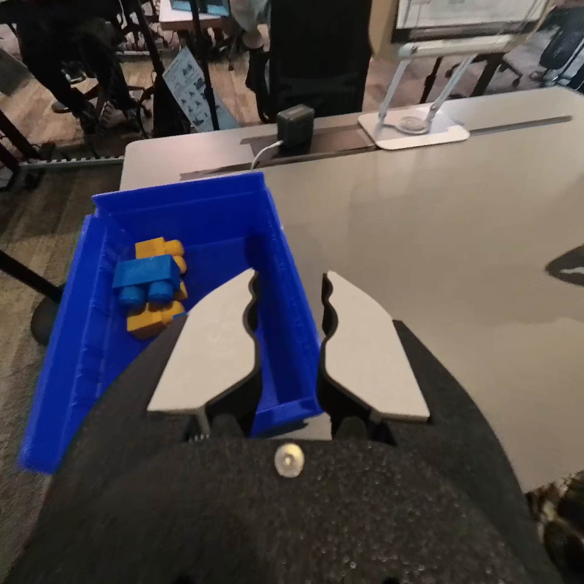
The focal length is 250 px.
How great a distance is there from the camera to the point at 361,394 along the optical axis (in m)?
0.067

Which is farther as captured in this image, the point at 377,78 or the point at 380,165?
the point at 377,78

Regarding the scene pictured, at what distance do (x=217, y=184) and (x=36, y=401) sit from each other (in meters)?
0.279

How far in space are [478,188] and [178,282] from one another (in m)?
0.560

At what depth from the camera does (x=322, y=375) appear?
0.072 meters

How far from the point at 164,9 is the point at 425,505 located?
1949mm

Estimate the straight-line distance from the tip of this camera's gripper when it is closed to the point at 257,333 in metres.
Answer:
0.184

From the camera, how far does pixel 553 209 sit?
17.26 inches

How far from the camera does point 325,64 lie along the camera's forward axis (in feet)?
3.610

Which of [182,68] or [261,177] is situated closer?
[261,177]

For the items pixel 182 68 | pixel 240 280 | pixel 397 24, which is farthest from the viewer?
pixel 182 68

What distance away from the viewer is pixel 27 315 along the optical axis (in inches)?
45.76

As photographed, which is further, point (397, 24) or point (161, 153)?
point (161, 153)

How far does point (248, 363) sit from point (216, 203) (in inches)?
12.60

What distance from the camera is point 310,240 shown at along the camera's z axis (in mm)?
400

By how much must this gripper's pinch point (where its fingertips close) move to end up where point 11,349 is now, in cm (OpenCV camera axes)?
(-122.9, 26.4, 93.1)

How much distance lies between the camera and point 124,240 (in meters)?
0.334

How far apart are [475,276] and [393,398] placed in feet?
1.273

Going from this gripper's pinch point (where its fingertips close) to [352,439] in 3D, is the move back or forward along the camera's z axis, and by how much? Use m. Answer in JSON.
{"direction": "back", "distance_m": 0.087}

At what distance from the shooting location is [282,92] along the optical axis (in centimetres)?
118.4

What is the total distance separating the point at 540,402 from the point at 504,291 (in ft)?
0.483

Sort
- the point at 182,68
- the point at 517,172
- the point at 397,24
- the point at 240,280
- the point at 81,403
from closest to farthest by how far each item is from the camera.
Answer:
the point at 240,280
the point at 81,403
the point at 397,24
the point at 517,172
the point at 182,68

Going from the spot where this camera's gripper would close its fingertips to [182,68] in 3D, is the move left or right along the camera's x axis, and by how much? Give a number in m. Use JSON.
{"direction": "left", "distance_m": 0.591}

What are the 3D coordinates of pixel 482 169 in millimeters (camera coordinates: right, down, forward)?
(393, -252, 504)

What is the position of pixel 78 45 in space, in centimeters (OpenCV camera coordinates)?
(-138.4, -160.3, 159.1)

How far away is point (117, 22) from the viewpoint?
72.30 inches

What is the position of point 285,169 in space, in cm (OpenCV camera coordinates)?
(-1.4, -25.2, 50.3)
